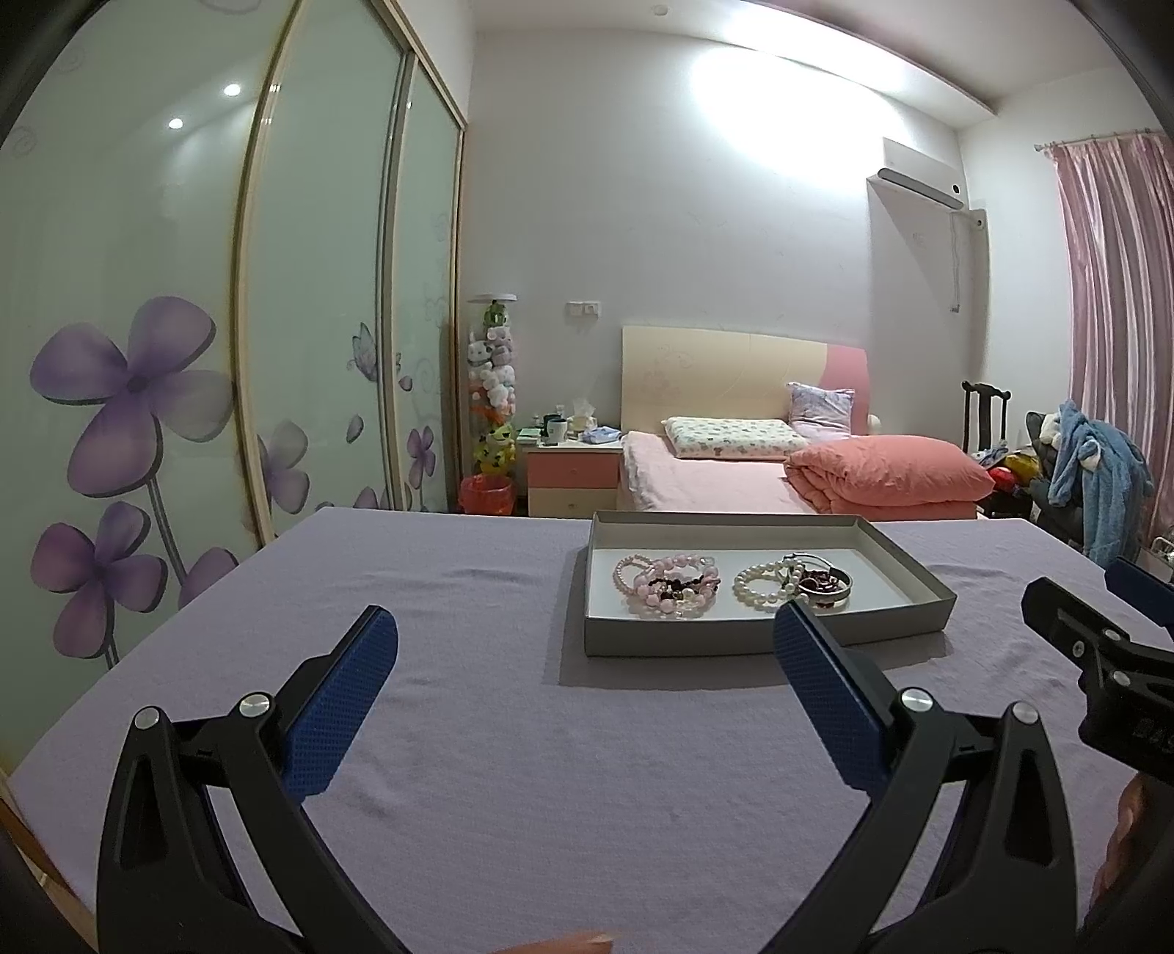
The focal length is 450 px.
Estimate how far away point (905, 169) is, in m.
1.782
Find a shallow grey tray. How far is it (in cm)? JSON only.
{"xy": [878, 564], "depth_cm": 40.9}
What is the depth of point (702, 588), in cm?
36.8
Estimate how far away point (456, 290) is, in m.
2.182
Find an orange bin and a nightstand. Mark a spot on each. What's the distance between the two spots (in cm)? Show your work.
Orange bin: at (491, 494), depth: about 203.4 cm
Nightstand: at (572, 478), depth: about 211.5 cm
Difference in the image plane: about 37.7 cm
Depth difference = 211.5 - 203.4 = 8.1 cm
Straight-line distance = sqrt(difference in the image plane^2 + depth difference^2) = sqrt(37.7^2 + 8.1^2) = 38.6 cm
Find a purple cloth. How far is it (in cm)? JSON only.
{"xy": [519, 789], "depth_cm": 19.0}
